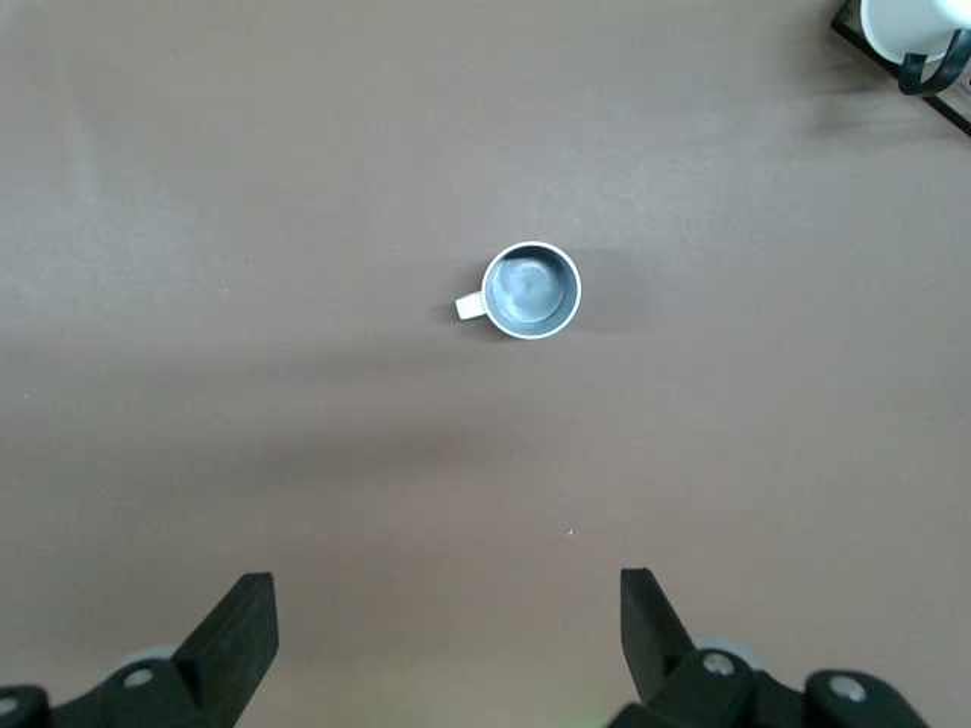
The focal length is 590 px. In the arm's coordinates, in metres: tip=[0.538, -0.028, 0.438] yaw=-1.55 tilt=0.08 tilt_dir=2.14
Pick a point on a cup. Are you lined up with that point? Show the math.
Cup: pixel (527, 296)
Where the gripper would land: (502, 357)
Gap right in the picture ≈ 0.026 m
Gap up in the picture ≈ 0.062 m
Picture right, in the arm's axes = (cos(yaw), sin(yaw)) = (cos(-1.55), sin(-1.55)) = (0.021, -1.000)
Picture up, in the arm's axes = (-sin(yaw), cos(yaw)) = (1.000, 0.021)
Move = gap right × picture right + gap up × picture up = 0.026 × (0.021, -1.000) + 0.062 × (1.000, 0.021) = (0.063, -0.025) m
New position = tip + move = (0.538, -0.028) + (0.063, -0.025) = (0.601, -0.053) m
Length of the move = √(0.063² + (-0.025)²) = 0.068 m
Lined up (within 0.02 m)? 0.068 ≥ 0.02, so no
